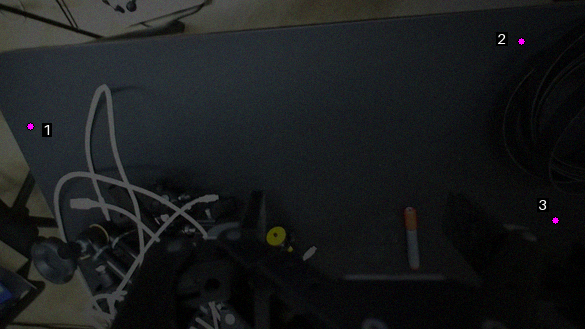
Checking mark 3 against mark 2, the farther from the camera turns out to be mark 3.
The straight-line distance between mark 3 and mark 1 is 872mm.
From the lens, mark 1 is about 530mm away.
